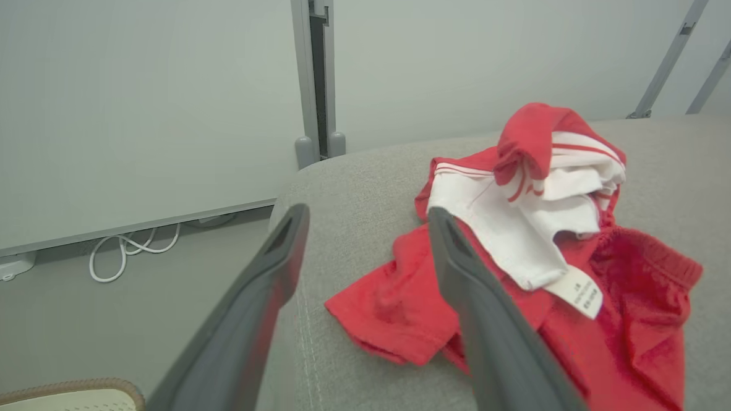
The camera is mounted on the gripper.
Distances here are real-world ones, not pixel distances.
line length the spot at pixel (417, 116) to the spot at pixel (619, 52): 63.0 centimetres.
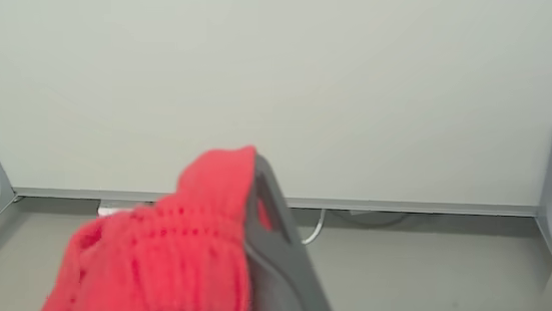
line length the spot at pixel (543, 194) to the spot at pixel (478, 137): 13.8 centimetres.
